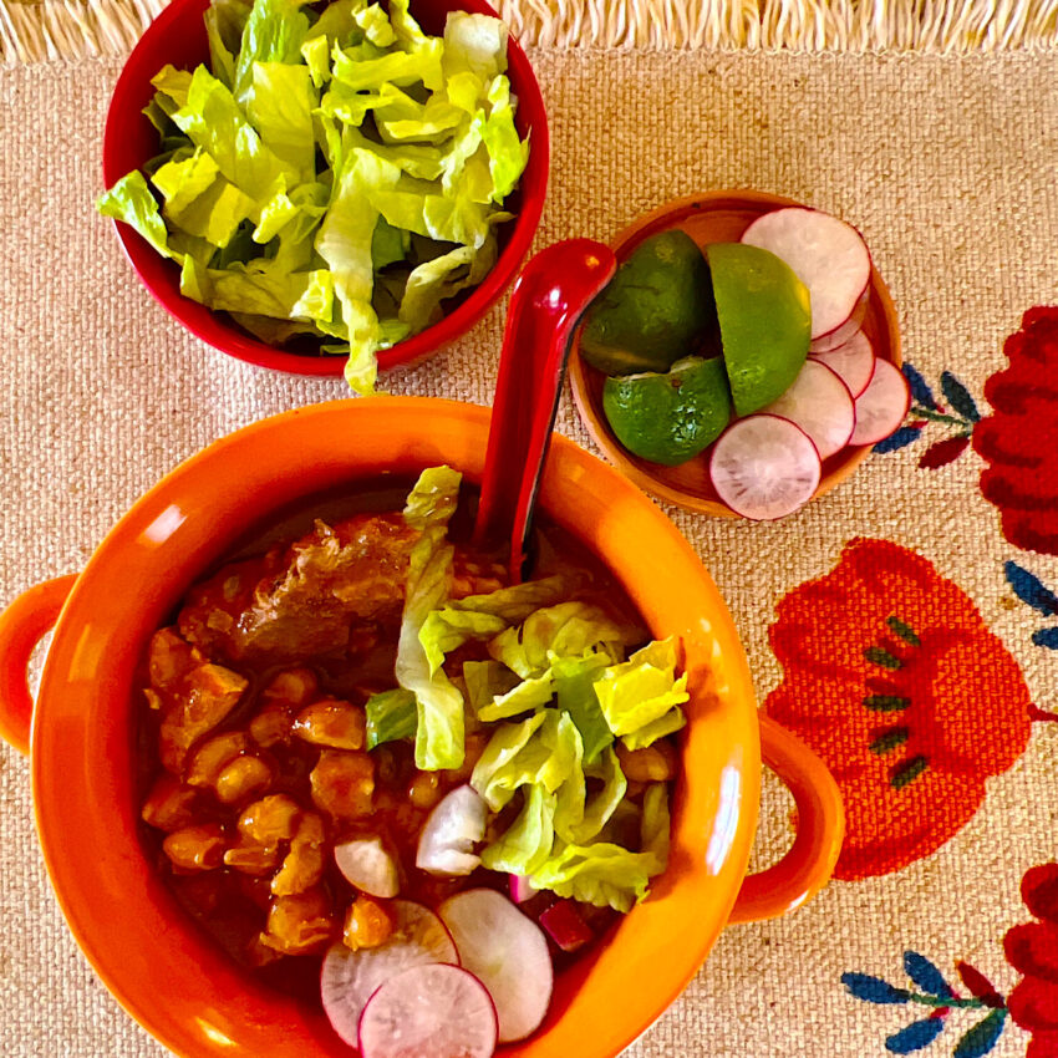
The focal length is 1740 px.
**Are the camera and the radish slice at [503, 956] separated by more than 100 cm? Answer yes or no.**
No

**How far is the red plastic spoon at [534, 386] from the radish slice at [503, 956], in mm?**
Approx. 161 mm

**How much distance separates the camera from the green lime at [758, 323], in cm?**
Approx. 51.9 cm

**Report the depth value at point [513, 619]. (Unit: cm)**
Approx. 50.0 cm

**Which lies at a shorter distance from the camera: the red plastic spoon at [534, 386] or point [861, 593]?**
The red plastic spoon at [534, 386]

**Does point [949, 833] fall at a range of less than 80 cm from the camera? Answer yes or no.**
Yes

